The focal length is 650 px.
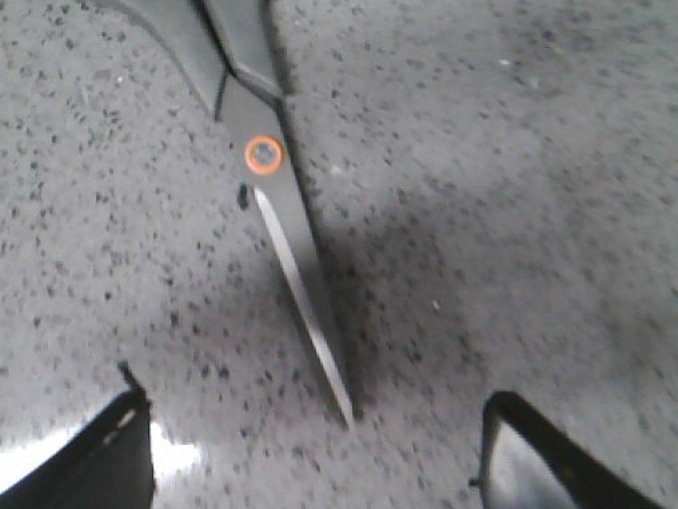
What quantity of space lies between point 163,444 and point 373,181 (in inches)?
3.93

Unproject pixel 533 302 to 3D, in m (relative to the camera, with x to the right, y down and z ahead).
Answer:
(0.060, 0.015, 0.204)

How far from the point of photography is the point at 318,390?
195mm

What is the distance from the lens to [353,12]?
0.20m

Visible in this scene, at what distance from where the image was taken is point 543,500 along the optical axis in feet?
0.29

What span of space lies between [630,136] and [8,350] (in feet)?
0.65

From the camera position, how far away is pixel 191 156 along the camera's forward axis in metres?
0.20

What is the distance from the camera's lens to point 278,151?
188mm

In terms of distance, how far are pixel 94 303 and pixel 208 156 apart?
0.179 feet

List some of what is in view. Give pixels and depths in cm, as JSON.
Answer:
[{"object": "scissors", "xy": [254, 126], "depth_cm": 19.0}]

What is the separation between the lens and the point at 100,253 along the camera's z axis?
7.51 inches

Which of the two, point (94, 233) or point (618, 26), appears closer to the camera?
point (94, 233)

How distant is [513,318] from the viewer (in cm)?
20.3

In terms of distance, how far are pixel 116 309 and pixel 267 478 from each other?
6.7cm

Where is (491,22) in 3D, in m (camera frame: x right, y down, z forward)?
(0.048, -0.073, 0.208)

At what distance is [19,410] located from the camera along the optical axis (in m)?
0.19
